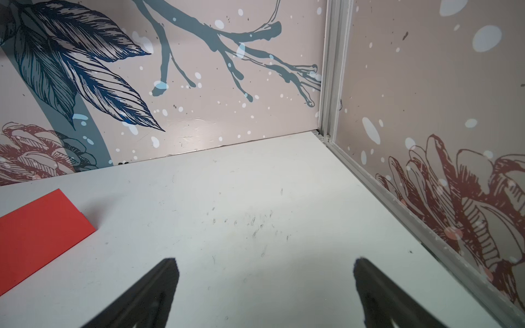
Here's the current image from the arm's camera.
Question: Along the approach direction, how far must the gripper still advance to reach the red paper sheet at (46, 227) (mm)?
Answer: 121 mm

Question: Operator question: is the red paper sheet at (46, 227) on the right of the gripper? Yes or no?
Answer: no

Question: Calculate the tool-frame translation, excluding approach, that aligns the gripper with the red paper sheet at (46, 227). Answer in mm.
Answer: 295 mm to the left, then 97 mm down

